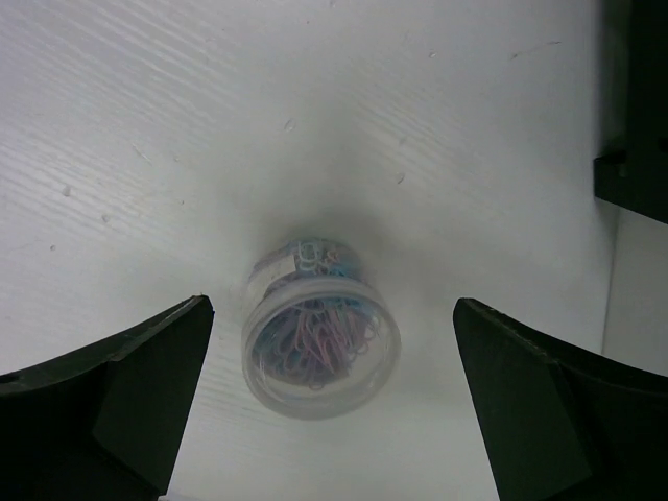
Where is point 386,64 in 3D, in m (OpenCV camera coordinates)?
(0.022, -0.073, 0.162)

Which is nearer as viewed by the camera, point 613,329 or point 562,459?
point 562,459

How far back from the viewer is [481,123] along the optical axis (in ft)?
0.58

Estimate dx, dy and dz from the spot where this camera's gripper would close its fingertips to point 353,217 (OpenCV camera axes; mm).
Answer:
(10, -35, 37)

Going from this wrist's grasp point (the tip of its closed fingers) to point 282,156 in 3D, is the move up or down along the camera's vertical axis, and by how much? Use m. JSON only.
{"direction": "up", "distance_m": 0.059}

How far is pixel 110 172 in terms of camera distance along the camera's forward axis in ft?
0.54

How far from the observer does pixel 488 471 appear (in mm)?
268

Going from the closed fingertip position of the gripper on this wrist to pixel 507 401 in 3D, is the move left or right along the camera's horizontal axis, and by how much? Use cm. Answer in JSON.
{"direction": "right", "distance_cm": 4.5}

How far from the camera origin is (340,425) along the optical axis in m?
0.23

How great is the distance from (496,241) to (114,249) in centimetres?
17.6

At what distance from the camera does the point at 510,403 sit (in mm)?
101

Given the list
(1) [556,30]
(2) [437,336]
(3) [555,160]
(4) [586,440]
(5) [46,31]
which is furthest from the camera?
(2) [437,336]

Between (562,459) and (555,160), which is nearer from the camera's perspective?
(562,459)

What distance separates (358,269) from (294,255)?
0.135 feet

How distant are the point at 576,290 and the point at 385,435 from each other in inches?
5.31

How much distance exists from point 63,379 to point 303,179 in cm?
12.0

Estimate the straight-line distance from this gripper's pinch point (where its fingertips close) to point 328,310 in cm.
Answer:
0.4

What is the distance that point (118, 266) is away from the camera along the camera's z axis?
179 mm

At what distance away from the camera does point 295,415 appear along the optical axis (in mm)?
159

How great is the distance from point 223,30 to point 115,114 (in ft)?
0.17

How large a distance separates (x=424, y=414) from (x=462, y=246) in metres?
0.11

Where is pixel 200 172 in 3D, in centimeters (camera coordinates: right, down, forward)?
(-5.3, -3.1, 16.9)

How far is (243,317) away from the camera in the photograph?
198 mm

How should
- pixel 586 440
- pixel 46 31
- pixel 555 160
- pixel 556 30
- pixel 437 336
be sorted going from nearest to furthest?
pixel 586 440, pixel 46 31, pixel 556 30, pixel 555 160, pixel 437 336

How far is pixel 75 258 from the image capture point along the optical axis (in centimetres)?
17.5

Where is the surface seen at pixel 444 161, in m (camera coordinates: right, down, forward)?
(0.050, -0.039, 0.181)

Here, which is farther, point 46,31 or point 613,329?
point 613,329
